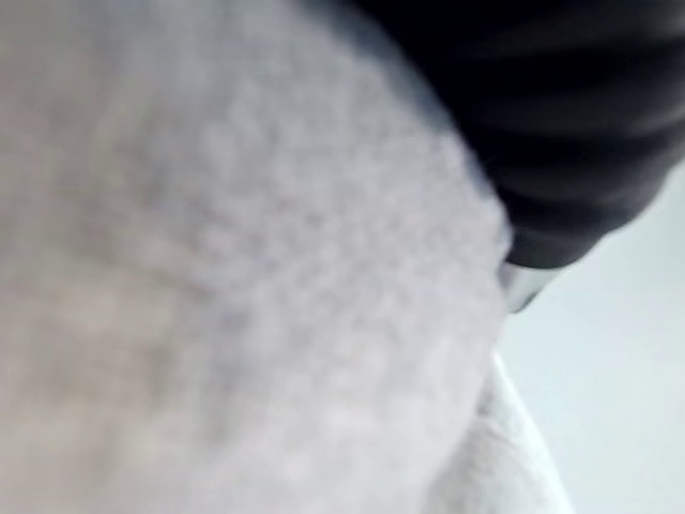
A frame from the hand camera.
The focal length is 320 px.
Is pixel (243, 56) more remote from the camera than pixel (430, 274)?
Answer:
no
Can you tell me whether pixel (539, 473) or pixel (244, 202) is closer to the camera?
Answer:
pixel (244, 202)
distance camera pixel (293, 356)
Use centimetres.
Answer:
6.9 cm
